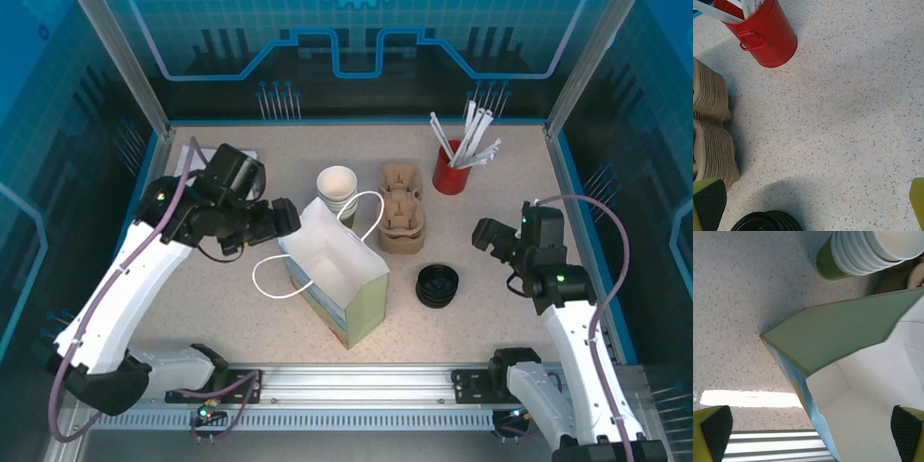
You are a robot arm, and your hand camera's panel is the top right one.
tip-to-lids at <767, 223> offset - Left: 2.1in, down: 5.1in and forward: 2.7in
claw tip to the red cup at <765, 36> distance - 10.2in
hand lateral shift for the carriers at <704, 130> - Left: 5.5in
